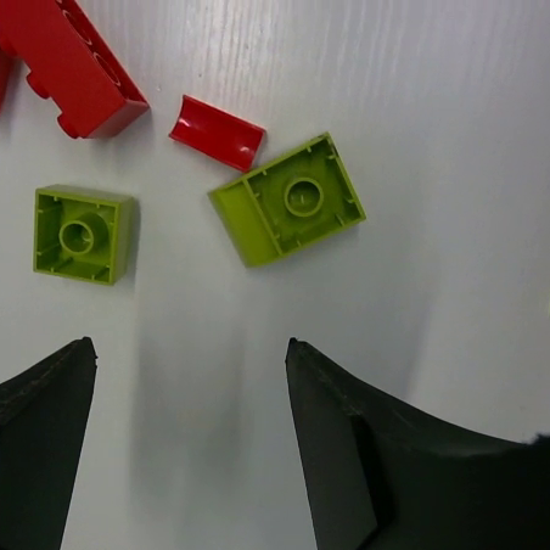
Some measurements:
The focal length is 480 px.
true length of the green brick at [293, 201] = 4.5 cm.
